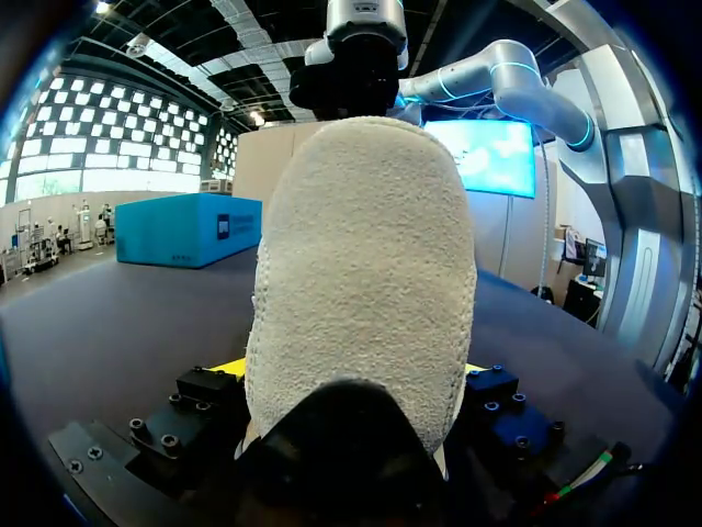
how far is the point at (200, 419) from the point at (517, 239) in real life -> Approximately 2.80 m.
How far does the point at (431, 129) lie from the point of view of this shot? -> Approximately 1.75 m.
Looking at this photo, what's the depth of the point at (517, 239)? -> Approximately 2.07 m.
